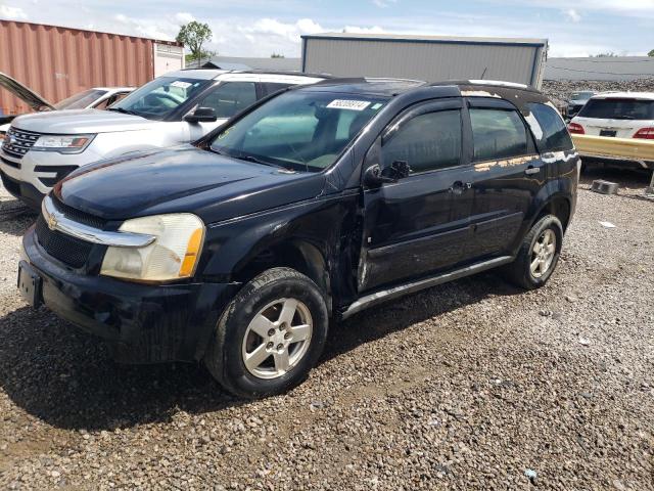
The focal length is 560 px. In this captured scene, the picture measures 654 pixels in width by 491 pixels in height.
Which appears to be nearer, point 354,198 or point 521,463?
point 521,463

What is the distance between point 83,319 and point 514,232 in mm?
3382

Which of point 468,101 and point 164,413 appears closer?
point 164,413

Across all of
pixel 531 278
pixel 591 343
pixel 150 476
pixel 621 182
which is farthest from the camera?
pixel 621 182

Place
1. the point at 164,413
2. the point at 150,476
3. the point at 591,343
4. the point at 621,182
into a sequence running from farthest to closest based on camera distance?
the point at 621,182
the point at 591,343
the point at 164,413
the point at 150,476

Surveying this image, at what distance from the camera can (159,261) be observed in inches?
106

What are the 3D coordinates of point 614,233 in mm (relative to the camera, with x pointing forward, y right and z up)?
(7465, 3818, 156)

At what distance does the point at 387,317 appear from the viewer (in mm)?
4332

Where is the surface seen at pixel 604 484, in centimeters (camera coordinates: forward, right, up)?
(267, 132, -113)

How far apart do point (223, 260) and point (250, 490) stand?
107 cm

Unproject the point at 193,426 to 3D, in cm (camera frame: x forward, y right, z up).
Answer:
(288, -68, -92)

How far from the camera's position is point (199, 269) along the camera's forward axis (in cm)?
274

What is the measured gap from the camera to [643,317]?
4652 millimetres

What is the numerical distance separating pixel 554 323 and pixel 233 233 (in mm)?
2861

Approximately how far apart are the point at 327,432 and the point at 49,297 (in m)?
1.59

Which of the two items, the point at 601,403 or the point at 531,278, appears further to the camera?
the point at 531,278

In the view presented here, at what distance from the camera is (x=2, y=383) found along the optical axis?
310 centimetres

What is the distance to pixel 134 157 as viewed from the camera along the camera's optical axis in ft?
12.4

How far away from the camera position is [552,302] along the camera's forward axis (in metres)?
4.89

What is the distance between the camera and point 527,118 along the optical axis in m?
4.75

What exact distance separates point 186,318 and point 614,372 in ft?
9.20

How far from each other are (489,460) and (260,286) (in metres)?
1.43

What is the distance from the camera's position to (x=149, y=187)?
3.02m
